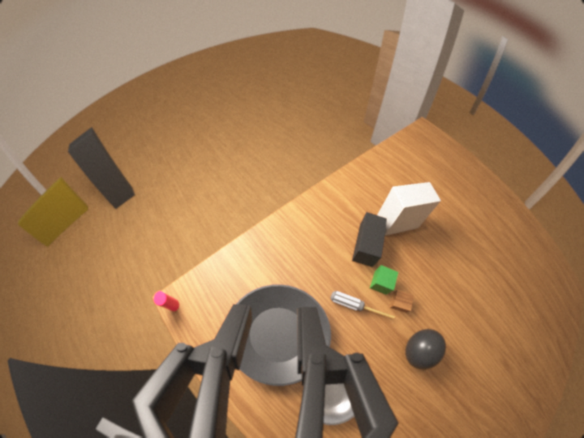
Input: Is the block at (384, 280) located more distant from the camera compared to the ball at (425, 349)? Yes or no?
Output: Yes
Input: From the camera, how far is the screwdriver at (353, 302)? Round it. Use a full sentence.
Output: The screwdriver at (353, 302) has a depth from the camera of 13 inches.
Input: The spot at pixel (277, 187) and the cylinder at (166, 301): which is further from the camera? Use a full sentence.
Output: Of the spot at pixel (277, 187) and the cylinder at (166, 301), the more distant from the viewpoint is the spot at pixel (277, 187).
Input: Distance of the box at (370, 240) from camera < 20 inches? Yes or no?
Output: Yes
